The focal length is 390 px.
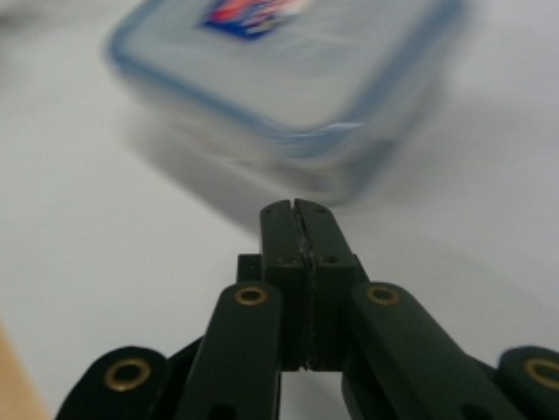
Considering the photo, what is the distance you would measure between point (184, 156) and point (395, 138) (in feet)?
0.338

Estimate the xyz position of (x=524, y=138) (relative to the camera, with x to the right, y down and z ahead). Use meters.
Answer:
(0.098, -0.029, 0.160)

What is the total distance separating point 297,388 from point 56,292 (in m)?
0.120

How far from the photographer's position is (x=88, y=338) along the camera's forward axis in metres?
0.161

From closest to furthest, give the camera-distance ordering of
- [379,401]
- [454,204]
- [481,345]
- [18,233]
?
1. [379,401]
2. [481,345]
3. [454,204]
4. [18,233]

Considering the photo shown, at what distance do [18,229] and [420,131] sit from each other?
0.209 meters

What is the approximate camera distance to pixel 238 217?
17.4 cm

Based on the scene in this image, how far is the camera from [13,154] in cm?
23.3

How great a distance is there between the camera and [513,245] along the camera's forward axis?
0.462 ft

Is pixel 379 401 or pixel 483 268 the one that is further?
pixel 483 268

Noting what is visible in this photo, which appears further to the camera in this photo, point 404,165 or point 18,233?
point 18,233

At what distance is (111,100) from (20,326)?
137mm

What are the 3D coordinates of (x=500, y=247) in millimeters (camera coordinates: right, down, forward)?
(79, 13, 141)

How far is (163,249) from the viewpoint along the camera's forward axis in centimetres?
17.4

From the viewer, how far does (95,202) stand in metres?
0.198

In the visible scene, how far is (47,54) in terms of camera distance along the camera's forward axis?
280mm

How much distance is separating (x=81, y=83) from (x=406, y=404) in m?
0.274

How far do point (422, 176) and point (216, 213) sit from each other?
9.0 centimetres

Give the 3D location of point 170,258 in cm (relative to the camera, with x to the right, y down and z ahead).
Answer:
(-4.9, 2.1, 17.1)

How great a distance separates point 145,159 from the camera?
20.4cm

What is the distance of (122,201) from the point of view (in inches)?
7.63

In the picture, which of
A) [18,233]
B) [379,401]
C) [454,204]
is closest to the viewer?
[379,401]

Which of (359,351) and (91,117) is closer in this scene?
(359,351)
